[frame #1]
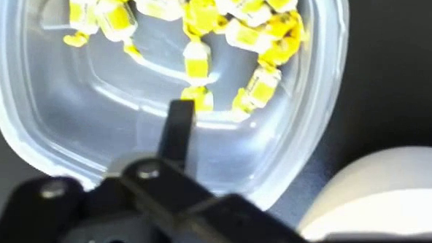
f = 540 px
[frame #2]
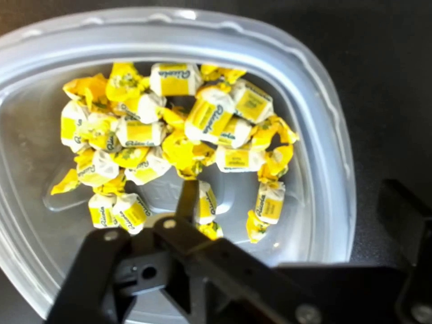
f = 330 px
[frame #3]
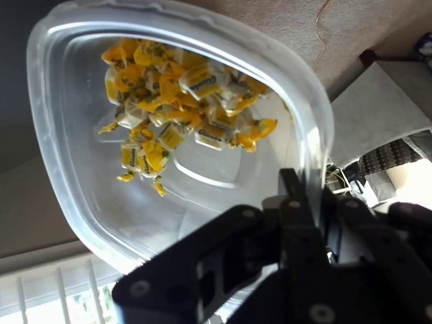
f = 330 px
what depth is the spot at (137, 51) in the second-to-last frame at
11.7 centimeters.
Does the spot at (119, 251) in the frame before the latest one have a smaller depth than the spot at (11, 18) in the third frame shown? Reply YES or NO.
YES.
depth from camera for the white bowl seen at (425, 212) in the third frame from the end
24.6 centimeters.
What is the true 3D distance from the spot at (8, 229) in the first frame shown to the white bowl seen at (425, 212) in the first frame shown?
19.9 centimeters.
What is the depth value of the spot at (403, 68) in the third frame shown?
163.7 centimeters.
